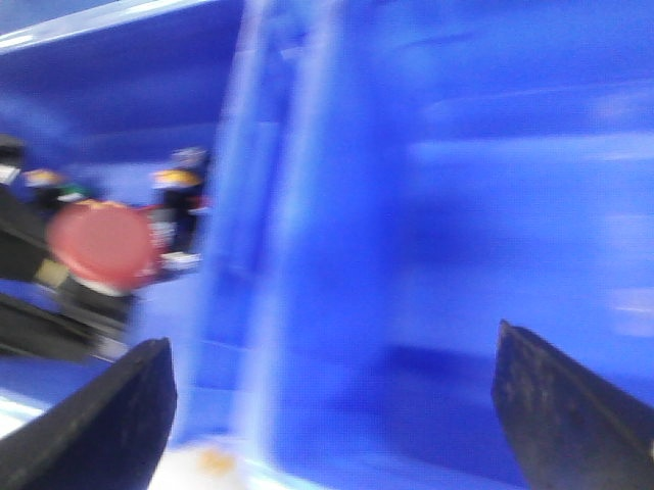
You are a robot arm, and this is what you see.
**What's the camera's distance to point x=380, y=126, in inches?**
13.9

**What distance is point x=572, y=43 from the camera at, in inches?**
13.1

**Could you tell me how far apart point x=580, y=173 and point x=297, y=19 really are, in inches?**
8.7

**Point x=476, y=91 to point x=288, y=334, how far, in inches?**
10.3

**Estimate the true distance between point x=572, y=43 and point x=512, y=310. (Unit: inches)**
7.2

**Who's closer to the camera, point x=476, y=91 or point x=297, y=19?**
point x=297, y=19

